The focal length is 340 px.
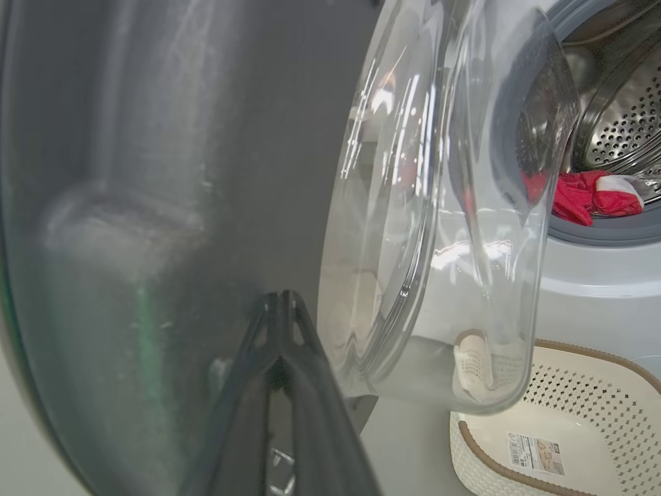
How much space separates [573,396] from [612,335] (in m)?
0.115

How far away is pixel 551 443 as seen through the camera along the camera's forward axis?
0.560 m

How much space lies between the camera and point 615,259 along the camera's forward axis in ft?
1.652

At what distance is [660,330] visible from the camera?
1.726 ft

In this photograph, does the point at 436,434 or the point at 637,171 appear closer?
the point at 436,434

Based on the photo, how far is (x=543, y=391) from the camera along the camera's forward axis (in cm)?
59.6

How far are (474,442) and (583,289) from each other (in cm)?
27.9

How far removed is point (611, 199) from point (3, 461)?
3.088ft

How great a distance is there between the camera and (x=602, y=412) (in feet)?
1.865

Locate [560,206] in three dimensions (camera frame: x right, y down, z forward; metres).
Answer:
(0.320, -0.058, 0.503)

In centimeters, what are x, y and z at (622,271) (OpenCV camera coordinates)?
(40.8, 3.3, 50.9)

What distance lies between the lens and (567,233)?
1.649 feet

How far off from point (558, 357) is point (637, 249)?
19.4 centimetres

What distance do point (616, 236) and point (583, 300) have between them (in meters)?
0.103

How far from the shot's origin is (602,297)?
520 millimetres

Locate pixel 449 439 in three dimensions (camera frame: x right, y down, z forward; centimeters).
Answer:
(18.4, 29.9, 55.4)

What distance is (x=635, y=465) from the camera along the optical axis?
0.502 m

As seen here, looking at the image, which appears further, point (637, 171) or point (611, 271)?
point (637, 171)

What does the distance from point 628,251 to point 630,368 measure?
0.177m

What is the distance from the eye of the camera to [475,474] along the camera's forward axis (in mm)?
447
